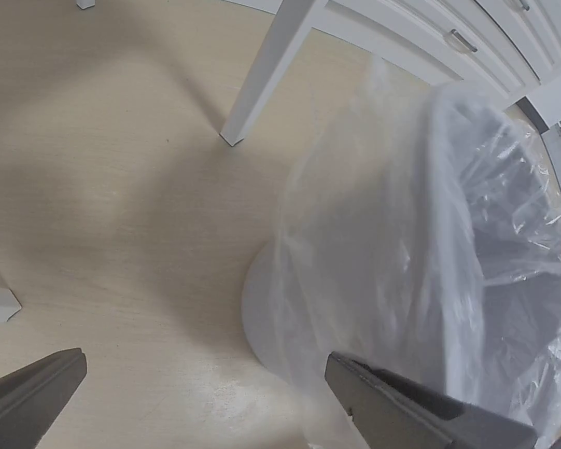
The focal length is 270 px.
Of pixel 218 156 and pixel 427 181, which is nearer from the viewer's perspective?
pixel 427 181

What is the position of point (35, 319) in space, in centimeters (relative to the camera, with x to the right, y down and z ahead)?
(-22.9, 9.7, 17.9)

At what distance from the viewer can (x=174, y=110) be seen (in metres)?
0.319

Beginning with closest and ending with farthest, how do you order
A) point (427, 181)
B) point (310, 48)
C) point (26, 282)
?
point (427, 181), point (26, 282), point (310, 48)

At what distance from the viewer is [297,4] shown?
0.574 feet

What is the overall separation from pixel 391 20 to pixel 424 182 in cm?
65.0

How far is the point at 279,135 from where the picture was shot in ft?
1.267

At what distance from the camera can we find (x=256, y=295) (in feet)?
0.937

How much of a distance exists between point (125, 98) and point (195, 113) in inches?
3.83

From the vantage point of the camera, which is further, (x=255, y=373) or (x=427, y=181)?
(x=255, y=373)

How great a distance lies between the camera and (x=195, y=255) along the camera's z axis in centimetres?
27.8

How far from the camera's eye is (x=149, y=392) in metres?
0.214

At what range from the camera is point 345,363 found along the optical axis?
9.5 centimetres

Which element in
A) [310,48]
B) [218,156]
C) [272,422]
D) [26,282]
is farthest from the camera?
[310,48]

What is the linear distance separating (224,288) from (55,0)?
57.3cm

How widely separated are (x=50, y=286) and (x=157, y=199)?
0.150 metres

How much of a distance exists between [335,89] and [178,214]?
0.389 m

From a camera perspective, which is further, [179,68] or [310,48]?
[310,48]

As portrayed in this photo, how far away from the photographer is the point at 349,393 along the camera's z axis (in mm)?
86

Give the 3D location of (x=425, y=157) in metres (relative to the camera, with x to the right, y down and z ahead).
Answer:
(0.050, -0.022, 0.088)

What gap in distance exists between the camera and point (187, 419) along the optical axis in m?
0.224

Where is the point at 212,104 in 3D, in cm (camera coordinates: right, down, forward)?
(-8.9, -17.0, 34.9)

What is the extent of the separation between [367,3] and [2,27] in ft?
2.280
